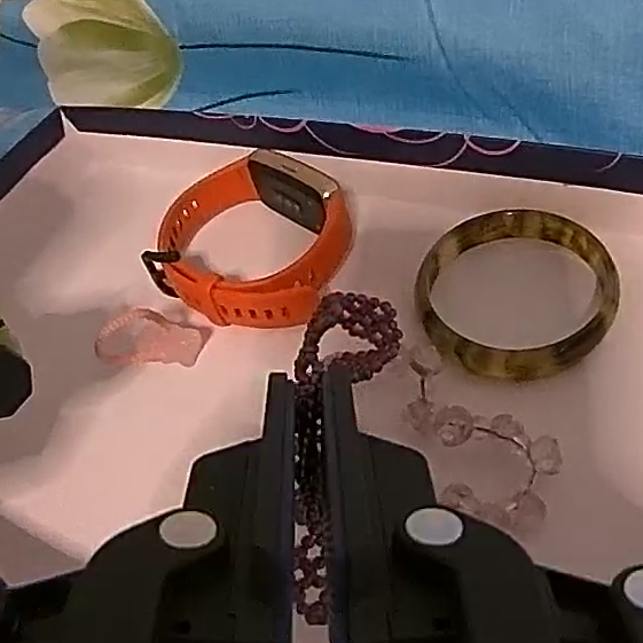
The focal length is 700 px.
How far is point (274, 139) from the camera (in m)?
0.263
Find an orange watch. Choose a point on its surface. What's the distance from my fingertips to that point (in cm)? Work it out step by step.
Where the fingertips would meet: at (307, 413), depth ≈ 12.9 cm
Orange watch: at (293, 189), depth ≈ 24.0 cm
Ahead = object depth − fingertip depth = 24.0 − 12.9 = 11.1 cm
Right of the fingertips ≈ -0.4 cm
Down from the fingertips ≈ -4.7 cm
Straight-line distance = √(ahead² + right² + down²) = √(11.1² + (-0.4)² + (-4.7)²) = 12.1 cm
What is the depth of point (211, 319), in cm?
22.5
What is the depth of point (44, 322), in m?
0.244
